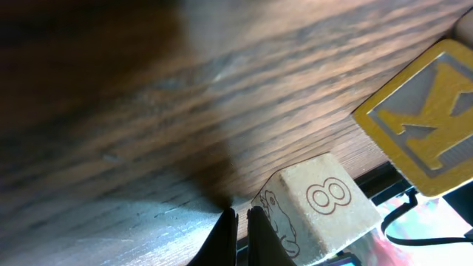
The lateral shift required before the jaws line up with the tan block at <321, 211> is 3 centimeters to the right.
